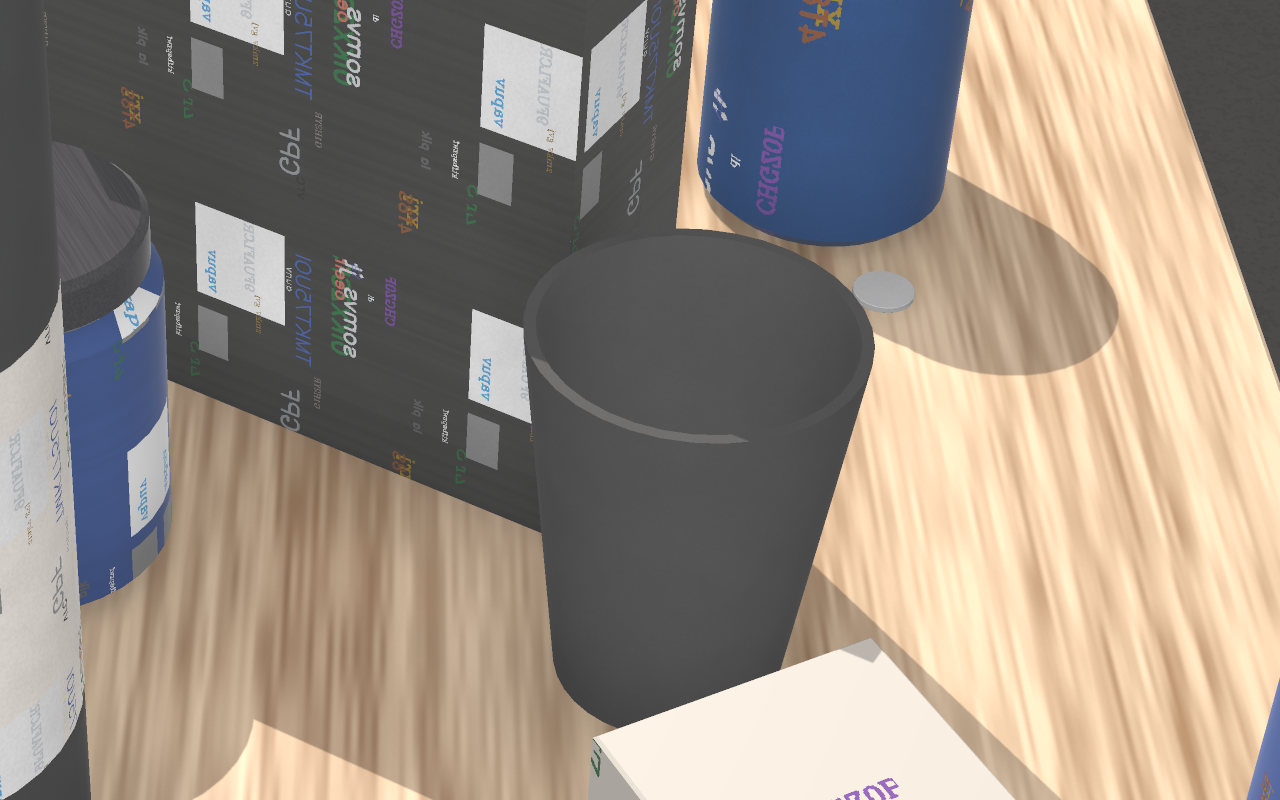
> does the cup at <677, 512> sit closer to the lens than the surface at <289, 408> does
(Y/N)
Y
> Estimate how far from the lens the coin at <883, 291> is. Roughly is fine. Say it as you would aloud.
ninety-one centimetres
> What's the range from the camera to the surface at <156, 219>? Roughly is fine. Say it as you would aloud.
eighty-three centimetres
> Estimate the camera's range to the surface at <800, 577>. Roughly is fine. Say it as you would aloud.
seventy-five centimetres
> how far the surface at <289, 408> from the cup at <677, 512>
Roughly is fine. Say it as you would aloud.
seventeen centimetres
